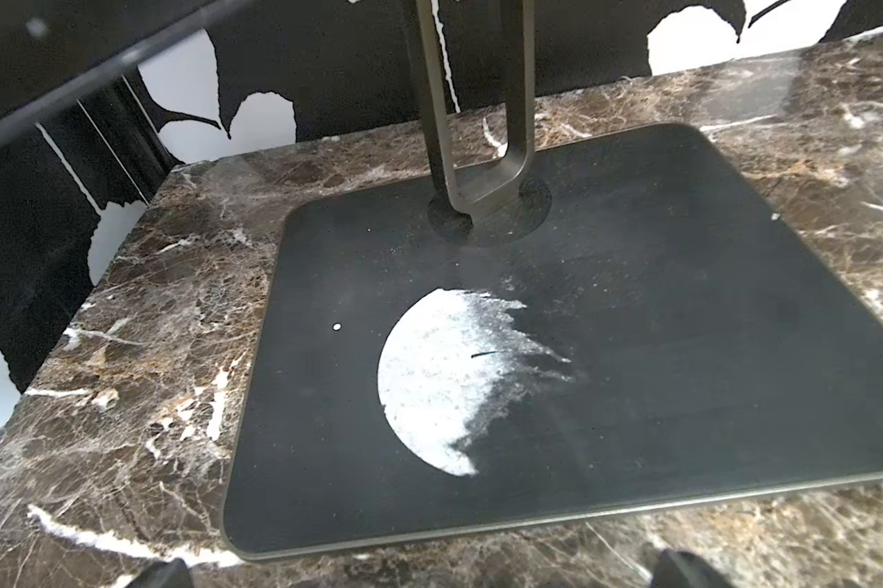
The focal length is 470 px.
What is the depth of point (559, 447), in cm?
17.0
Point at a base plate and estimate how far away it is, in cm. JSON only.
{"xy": [683, 371], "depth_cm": 17.8}
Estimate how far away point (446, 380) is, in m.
0.198
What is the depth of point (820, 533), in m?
0.145
